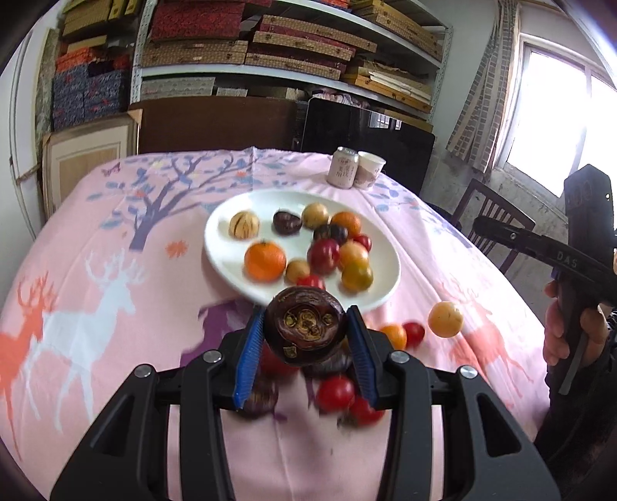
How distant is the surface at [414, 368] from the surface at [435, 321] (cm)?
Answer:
Straight line: 19.8 centimetres.
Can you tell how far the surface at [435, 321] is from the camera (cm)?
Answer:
That's 22.9 centimetres.
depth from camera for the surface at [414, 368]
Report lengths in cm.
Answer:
Approximately 6.8 centimetres.
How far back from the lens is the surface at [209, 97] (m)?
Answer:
Estimated at 0.919 metres.
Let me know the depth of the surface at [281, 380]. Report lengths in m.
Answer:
Close to 0.184 metres.
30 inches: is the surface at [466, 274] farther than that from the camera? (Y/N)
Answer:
N
